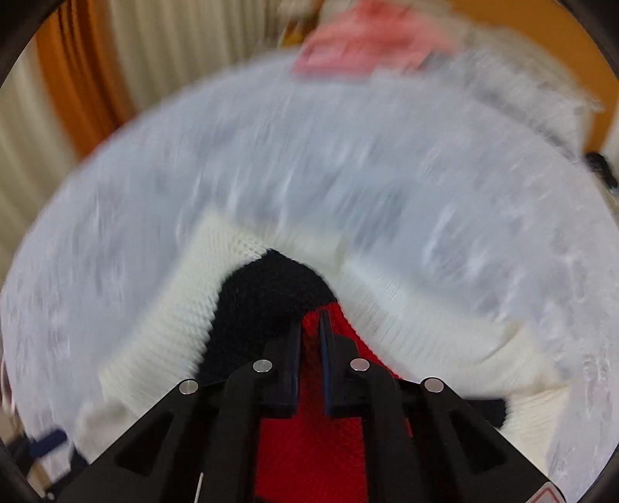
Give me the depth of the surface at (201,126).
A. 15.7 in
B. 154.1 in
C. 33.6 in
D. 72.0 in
A.
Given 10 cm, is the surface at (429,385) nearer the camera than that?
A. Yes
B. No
A.
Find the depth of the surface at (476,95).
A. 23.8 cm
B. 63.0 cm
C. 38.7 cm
B.
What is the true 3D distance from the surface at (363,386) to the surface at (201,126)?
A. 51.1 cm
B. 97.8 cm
A.
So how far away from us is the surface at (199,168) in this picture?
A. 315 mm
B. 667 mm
A.
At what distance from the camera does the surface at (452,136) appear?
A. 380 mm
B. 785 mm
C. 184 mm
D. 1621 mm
A.
